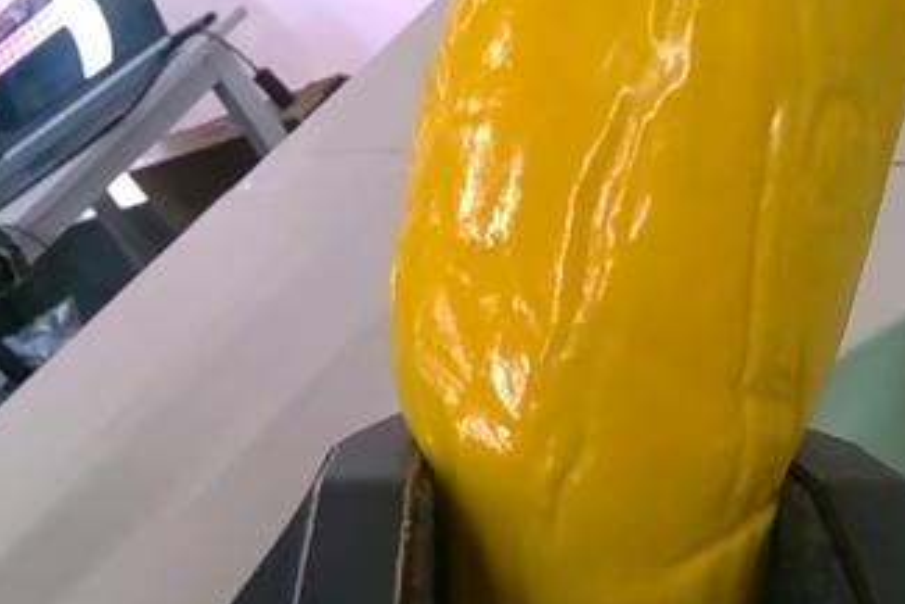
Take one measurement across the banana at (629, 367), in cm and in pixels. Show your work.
True span ~ 2.9 cm
Edge pixels: (393, 334), (817, 394)
Apparent span = sqrt((817 - 393)**2 + (394 - 334)**2) = 428 px
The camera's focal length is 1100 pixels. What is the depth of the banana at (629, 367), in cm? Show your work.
Distance from the camera = focal length * true span / apparent span = 1100 * 2.9 / 428 = 7.5 cm
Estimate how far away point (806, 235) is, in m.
0.068
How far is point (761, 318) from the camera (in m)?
0.068
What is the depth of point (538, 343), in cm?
7.0
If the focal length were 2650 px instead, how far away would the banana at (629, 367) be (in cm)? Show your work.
Distance from the camera = focal length * true span / apparent span = 2650 * 2.9 / 428 = 18.0 cm
